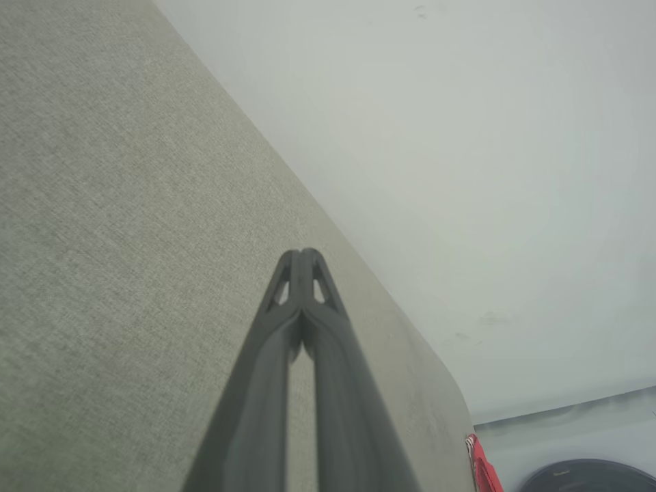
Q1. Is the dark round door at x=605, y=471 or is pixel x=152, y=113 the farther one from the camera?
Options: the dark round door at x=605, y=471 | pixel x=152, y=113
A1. the dark round door at x=605, y=471

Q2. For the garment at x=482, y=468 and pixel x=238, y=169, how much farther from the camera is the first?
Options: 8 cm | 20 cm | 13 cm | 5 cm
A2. 20 cm

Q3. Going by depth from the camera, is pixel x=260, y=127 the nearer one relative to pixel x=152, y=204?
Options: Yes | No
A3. No

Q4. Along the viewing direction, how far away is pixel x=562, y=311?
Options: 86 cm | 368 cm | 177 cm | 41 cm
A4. 86 cm

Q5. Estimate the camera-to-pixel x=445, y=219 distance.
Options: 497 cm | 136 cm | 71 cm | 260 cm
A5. 71 cm

